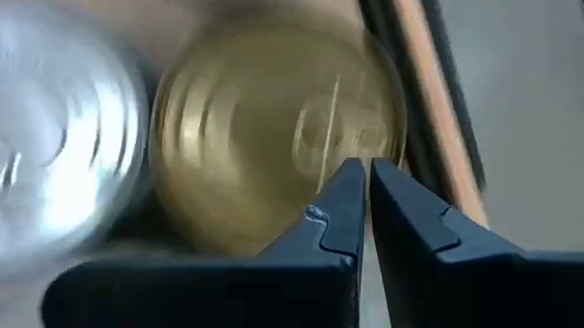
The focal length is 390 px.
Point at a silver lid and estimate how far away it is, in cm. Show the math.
Location: (32, 127)
Opposite edges: (54, 7), (54, 259)
Apparent span = 259 - 7 = 252 px
Physical span ~ 8.3 cm
Distance from the camera = focal length * physical span / apparent span = 390 * 8.3 / 252 = 12.8 cm
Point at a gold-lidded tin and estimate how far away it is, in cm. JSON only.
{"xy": [276, 133], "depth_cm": 13.6}
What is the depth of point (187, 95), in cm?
13.3
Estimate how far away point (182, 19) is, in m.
0.194
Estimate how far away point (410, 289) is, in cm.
7.0
